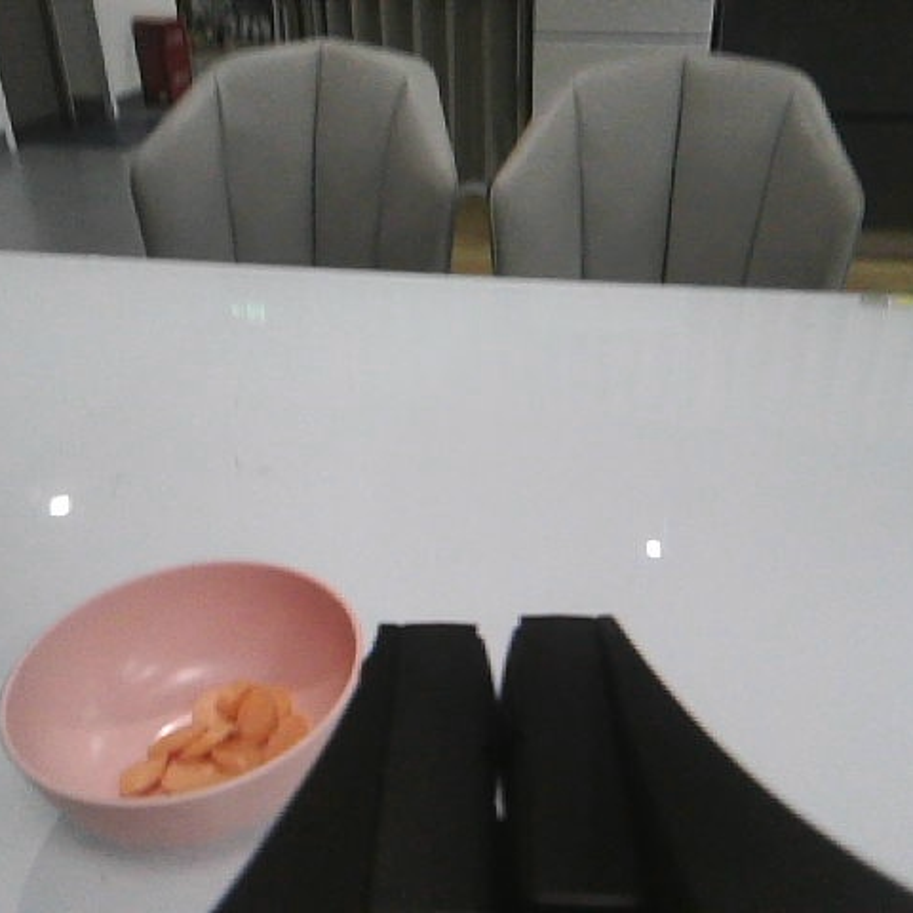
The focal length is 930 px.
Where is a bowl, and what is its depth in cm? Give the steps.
Position in the image: (111, 679)
Endpoints: (87, 830), (264, 565)
Size in pixels = √((264 − 87)² + (830 − 565)²) = 319 px
True size ≈ 13.4 cm
Distance = focal length × true size / size in pixels = 930 × 13.4 / 319 = 39.1 cm
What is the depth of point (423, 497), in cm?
57.3
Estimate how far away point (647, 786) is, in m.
0.081
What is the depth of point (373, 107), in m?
1.360
